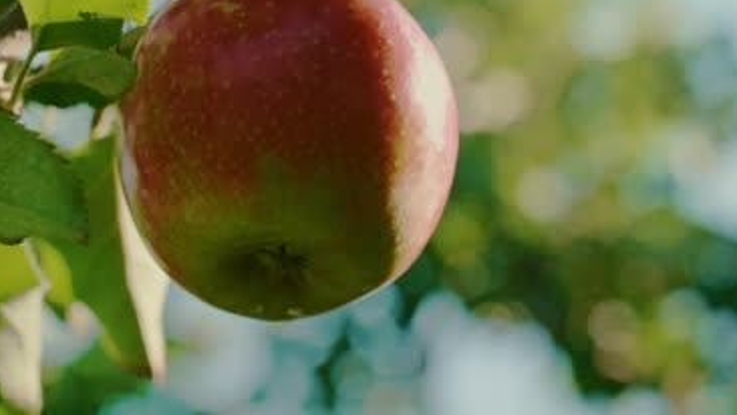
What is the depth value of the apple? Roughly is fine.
approx. 46 cm
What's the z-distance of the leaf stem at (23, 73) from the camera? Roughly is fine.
approx. 45 cm
